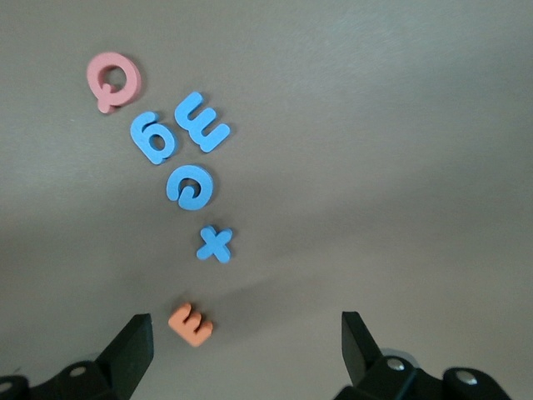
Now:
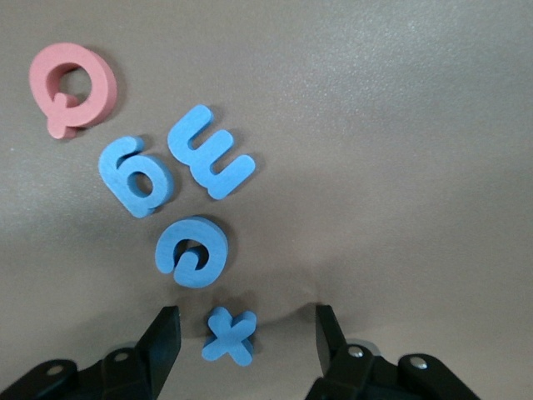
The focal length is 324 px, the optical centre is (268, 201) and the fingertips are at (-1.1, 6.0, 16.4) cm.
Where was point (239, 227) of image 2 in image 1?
[220, 171]
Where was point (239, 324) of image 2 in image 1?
[220, 234]
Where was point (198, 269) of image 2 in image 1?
[194, 198]
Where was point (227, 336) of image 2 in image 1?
[213, 242]
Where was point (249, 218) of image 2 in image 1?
[226, 165]
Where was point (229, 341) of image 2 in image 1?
[214, 245]
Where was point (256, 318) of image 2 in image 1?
[232, 231]
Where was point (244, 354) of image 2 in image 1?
[224, 253]
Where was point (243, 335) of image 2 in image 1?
[223, 241]
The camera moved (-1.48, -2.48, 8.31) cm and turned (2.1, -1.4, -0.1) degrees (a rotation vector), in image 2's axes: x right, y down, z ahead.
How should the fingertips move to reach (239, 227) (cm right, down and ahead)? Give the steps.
Same point in image 1: (220, 171)
Lens distortion: small
Without the rotation = (220, 171) rotated by (-2.1, 1.4, 0.1) degrees = (228, 183)
Shift in y = 183 - 227 = -44 px
Pixels from centre = 183 - 201 = -18 px
Depth = (focal length * move down - pixels from centre * move ahead) / shift = (324 * (-2.48) - (-18) * 8.31) / (-44) = (-803.52 - (-149.58)) / (-44) = -653.94 / (-44) = 14.9 cm
Right of the camera = (x - centre x) * depth / focal length = (239 - 268) * 14.9 / 324 = -1.3 cm
Down from the camera = (y - centre y) * depth / focal length = (227 - 201) * 14.9 / 324 = 1.2 cm
From the fingertips = (right, down, depth) - fingertips = (-1.3, 1.2, 14.9) - (-1.1, 6.0, 16.4) = (-0.2, -4.8, -1.5) cm
If I closed now, would that point be between the fingertips? no
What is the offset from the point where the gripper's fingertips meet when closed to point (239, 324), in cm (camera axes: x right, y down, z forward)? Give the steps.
Same point in image 1: (220, 234)
Lens distortion: small
Without the rotation = (220, 234) rotated by (-2.1, 1.4, 0.1) degrees = (228, 246)
Shift in y = 246 - 324 = -78 px
Pixels from centre = 246 - 201 = 45 px
Depth = (focal length * move down - pixels from centre * move ahead) / shift = (324 * (-2.48) - 45 * 8.31) / (-78) = (-803.52 - 373.95) / (-78) = -1177.47 / (-78) = 15.1 cm
Right of the camera = (x - centre x) * depth / focal length = (239 - 268) * 15.1 / 324 = -1.4 cm
Down from the camera = (y - centre y) * depth / focal length = (324 - 201) * 15.1 / 324 = 5.7 cm
From the fingertips = (right, down, depth) - fingertips = (-1.4, 5.7, 15.1) - (-1.1, 6.0, 16.4) = (-0.3, -0.3, -1.3) cm
If I closed now, would that point be between the fingertips? yes
